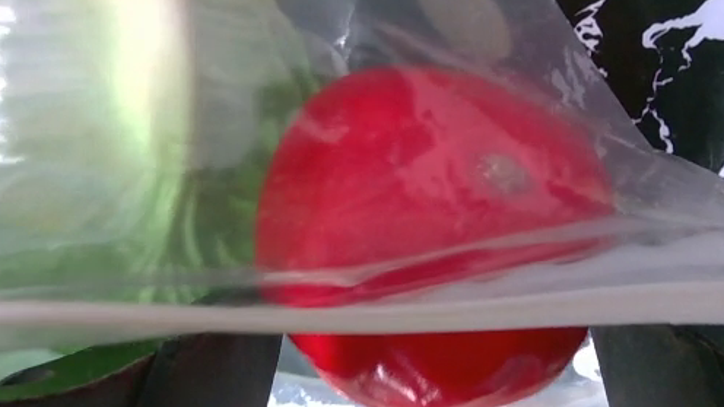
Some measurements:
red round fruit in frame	YES
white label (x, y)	not visible
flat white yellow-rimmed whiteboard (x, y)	not in the image
